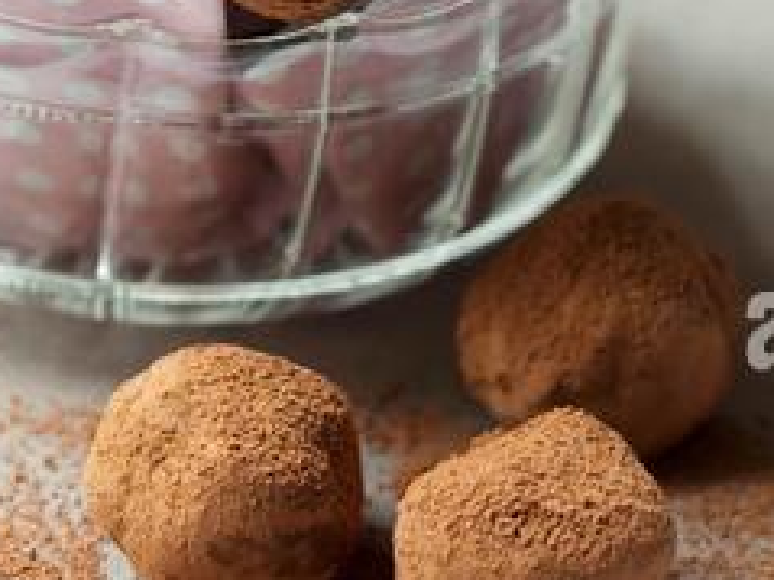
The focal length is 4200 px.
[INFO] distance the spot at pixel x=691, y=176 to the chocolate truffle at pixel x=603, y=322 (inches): 2.2
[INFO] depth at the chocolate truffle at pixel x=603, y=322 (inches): 17.3
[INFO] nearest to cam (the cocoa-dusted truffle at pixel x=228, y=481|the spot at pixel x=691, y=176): cocoa-dusted truffle at pixel x=228, y=481
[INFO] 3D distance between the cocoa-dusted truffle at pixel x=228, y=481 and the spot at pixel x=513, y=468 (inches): 1.1
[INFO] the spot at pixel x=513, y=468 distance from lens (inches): 16.4
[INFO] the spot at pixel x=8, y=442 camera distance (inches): 17.4
